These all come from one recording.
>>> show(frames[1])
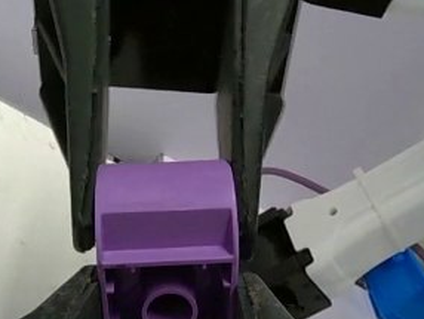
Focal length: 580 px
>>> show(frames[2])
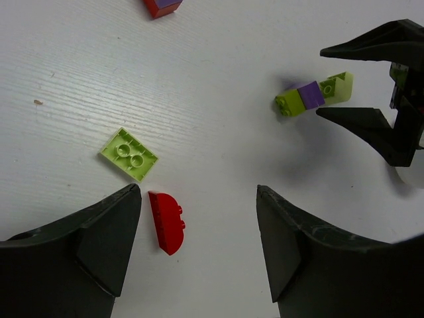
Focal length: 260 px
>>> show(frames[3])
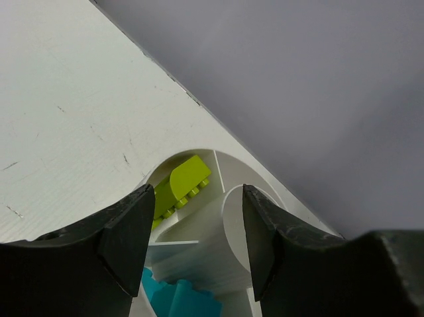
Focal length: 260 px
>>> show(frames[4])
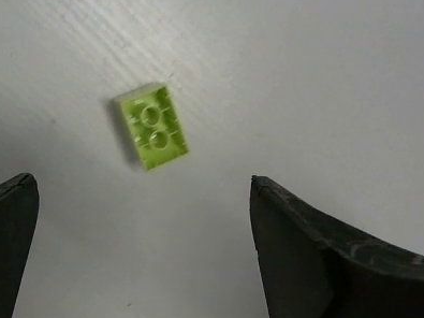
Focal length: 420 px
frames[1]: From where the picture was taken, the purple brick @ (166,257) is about 5.1 inches away.
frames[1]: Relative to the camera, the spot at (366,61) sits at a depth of 27.0 inches.
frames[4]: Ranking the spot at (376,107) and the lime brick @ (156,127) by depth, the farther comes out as the spot at (376,107).
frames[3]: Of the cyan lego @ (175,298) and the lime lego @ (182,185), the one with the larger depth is the lime lego.
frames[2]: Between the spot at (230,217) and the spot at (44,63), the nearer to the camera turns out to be the spot at (44,63).
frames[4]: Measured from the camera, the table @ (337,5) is 12.4 inches away.
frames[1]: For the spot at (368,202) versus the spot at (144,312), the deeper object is the spot at (368,202).
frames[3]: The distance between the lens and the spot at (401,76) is 12.9 inches.
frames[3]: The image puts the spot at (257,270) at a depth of 4.0 inches.
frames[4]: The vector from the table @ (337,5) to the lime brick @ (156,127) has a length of 6.5 inches.
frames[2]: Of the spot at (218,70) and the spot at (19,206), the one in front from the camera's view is the spot at (19,206).
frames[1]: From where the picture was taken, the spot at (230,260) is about 5.1 inches away.
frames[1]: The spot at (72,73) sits 5.5 inches from the camera.
